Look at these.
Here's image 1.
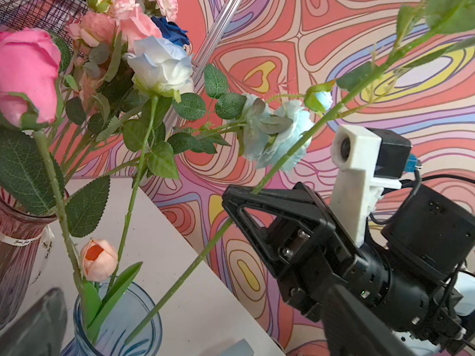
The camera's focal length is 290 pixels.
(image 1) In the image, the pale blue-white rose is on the left.
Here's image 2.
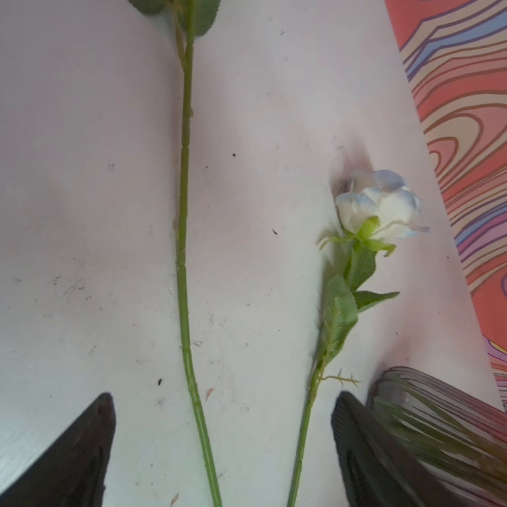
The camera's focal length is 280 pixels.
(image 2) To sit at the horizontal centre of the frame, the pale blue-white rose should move left.
